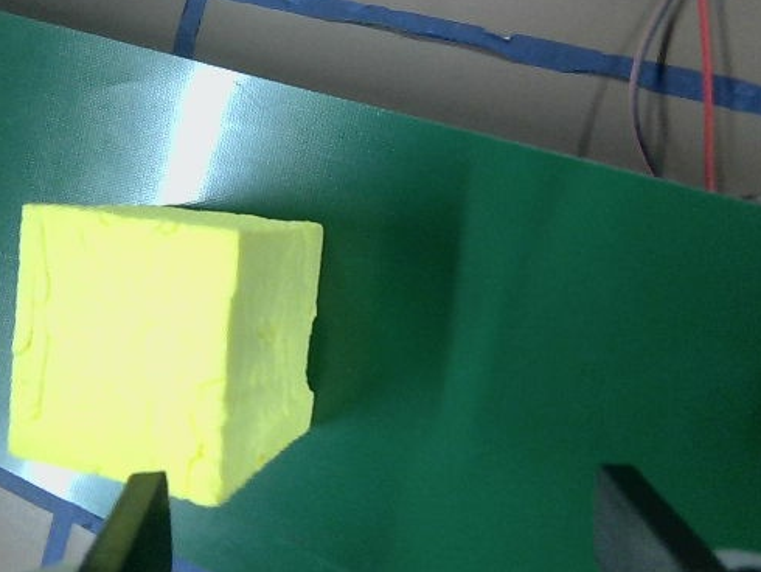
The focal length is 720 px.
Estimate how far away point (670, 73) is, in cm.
24.5
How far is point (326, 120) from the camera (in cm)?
20.9
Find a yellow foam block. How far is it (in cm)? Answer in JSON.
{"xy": [166, 319], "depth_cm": 16.1}
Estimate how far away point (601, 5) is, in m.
0.252
